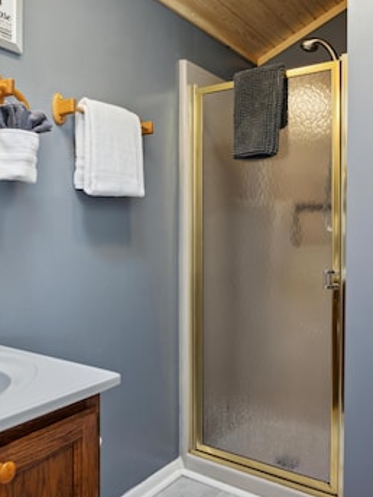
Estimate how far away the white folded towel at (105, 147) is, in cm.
167.7
